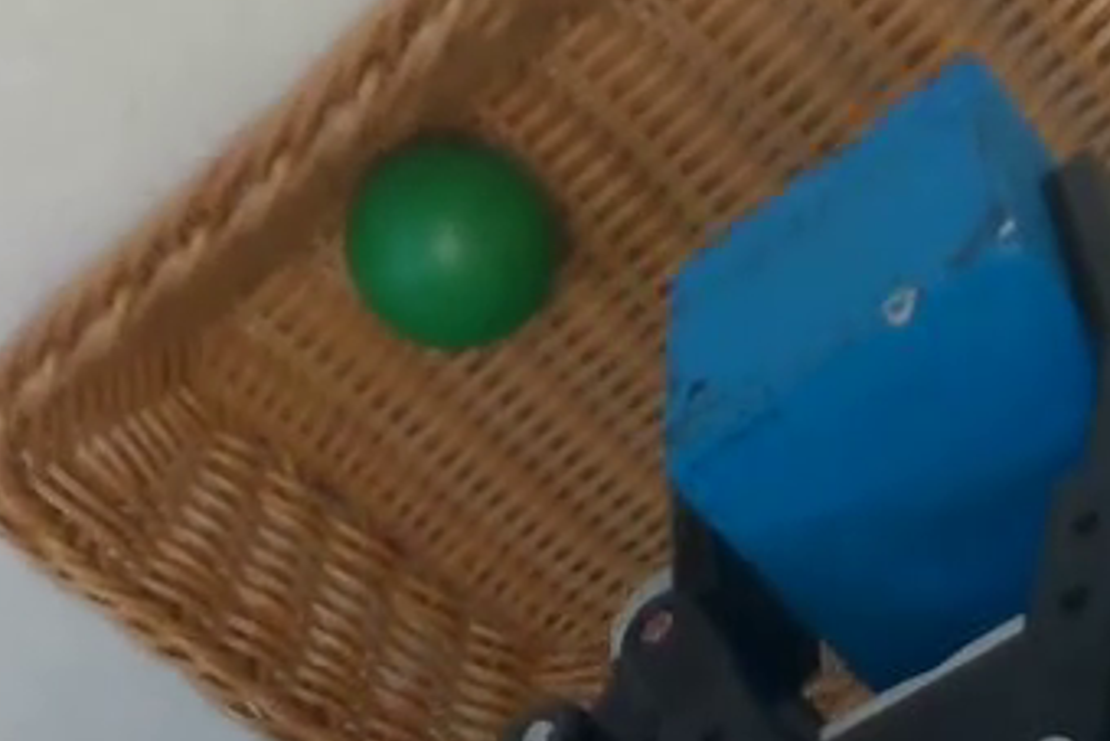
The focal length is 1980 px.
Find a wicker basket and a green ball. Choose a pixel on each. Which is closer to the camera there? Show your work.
Wicker basket: at (377, 540), depth ≈ 49.3 cm
Green ball: at (452, 230), depth ≈ 39.2 cm
Compare the depths: 39.2 < 49.3
Answer: green ball
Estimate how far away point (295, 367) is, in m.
0.460
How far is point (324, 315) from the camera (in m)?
0.450
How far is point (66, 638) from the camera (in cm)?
54.9
